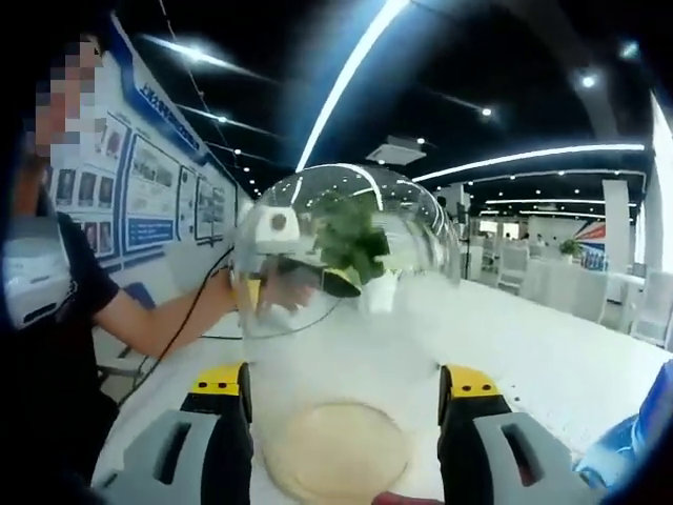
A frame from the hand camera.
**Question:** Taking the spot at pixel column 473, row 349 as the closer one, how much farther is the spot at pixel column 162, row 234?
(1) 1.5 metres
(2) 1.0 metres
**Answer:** (1)

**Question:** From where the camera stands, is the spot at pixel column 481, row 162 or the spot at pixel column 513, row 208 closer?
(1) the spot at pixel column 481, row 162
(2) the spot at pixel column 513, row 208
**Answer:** (1)

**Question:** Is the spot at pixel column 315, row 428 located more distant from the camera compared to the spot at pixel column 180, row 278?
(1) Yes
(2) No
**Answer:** (2)

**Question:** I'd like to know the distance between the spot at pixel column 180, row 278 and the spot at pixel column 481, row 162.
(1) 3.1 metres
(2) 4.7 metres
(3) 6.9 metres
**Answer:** (2)

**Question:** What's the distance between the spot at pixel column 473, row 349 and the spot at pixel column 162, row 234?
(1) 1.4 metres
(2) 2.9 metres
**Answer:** (2)

